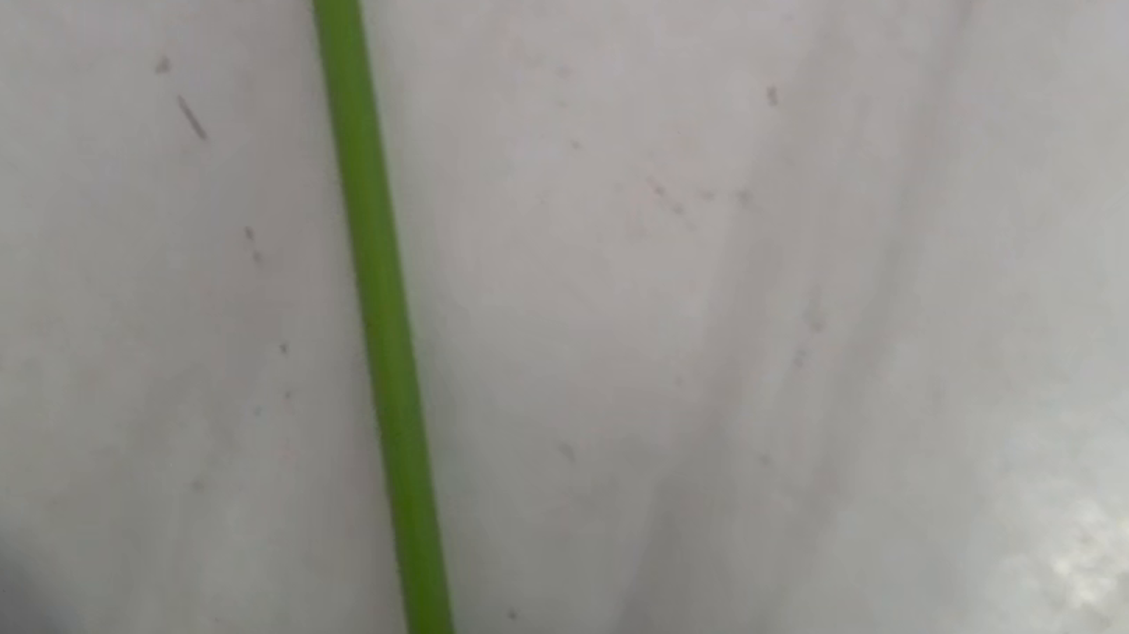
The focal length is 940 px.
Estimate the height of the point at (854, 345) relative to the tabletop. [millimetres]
0 millimetres
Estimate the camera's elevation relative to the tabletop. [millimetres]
97 millimetres
